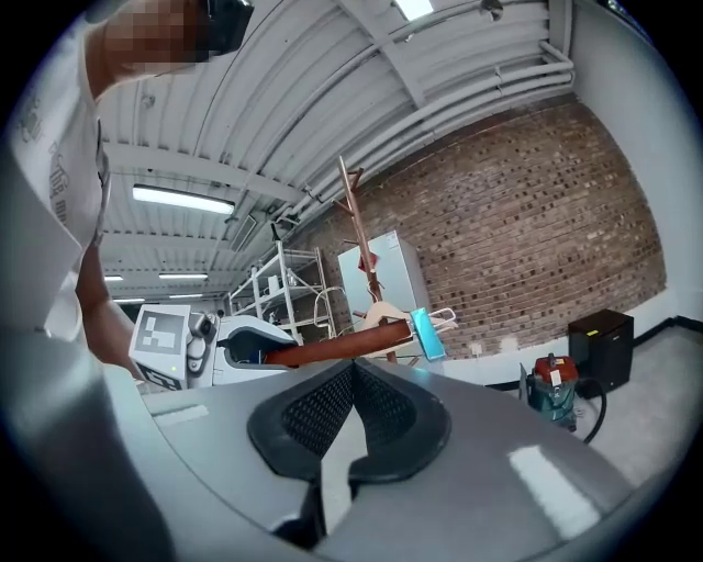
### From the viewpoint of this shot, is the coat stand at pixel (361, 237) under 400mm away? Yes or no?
no

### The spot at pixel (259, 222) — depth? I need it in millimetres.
about 2311mm

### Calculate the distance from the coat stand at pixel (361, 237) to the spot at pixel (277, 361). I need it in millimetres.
about 471mm

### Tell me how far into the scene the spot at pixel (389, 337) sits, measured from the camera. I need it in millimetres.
about 181mm

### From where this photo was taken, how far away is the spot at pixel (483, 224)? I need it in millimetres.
about 1177mm

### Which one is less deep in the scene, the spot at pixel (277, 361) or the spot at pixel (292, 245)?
the spot at pixel (277, 361)

